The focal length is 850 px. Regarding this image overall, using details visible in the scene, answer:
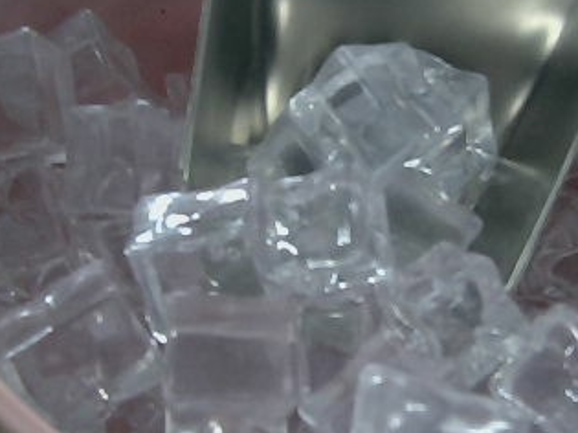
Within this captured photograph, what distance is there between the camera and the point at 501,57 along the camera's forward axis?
215 millimetres

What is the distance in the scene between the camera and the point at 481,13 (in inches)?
8.49

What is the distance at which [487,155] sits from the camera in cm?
19.0

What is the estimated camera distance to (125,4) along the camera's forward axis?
22.7cm

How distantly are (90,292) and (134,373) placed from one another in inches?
0.73

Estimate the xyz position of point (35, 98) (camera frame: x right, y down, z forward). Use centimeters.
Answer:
(-5.6, -2.6, 19.4)

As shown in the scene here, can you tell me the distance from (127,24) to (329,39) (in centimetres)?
5.5

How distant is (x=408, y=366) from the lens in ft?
0.520

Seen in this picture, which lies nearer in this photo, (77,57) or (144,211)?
(144,211)

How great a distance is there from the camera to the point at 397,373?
0.154 metres

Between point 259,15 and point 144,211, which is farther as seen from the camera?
point 259,15

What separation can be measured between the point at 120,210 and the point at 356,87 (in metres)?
0.060

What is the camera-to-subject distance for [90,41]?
21.1 cm

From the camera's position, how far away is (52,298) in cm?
16.9

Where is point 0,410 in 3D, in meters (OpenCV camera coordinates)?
(-0.043, 0.029, 0.129)

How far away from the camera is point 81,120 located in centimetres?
19.9

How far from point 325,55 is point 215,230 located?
0.208 feet

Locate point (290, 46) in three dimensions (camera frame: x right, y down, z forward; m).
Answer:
(0.001, -0.042, 0.213)

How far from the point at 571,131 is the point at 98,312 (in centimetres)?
11.5

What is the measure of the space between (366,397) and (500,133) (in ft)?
0.292

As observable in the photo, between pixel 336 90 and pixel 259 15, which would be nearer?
pixel 336 90
